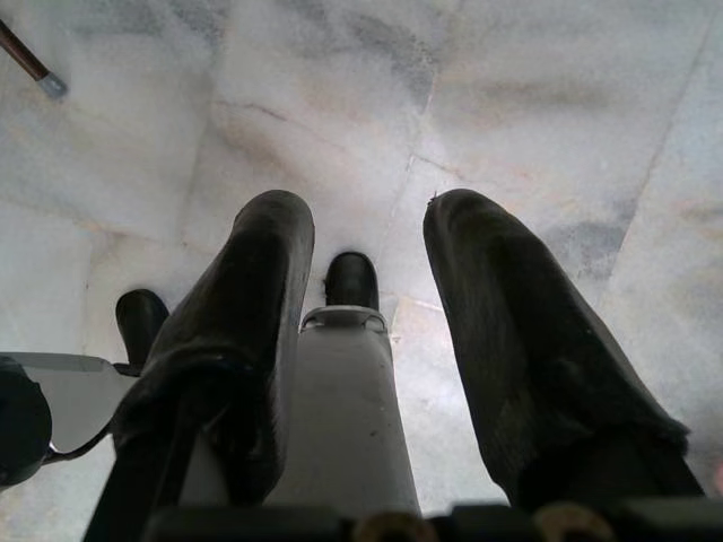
How far is the spot at pixel (79, 154) from where the picture was taken? Answer in a sentence. -> The camera is 623 mm from the spot at pixel (79, 154).
How far into the scene is the spot at pixel (247, 73), counting from the camera? Tell me briefly. -> 612 mm from the camera.
I want to know how far the spot at pixel (516, 97) is from the camera. Answer in a sentence. -> Its depth is about 617 mm.
how far is the spot at pixel (616, 141) from the spot at pixel (710, 26) in real life
Tell me briefly. -> Approximately 191 mm.
Depth reading at the spot at pixel (616, 141)? Answer in a sentence. -> It's roughly 625 mm from the lens.
